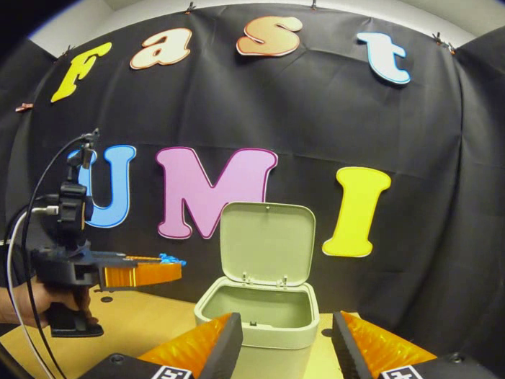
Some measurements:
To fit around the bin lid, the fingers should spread 8 in.
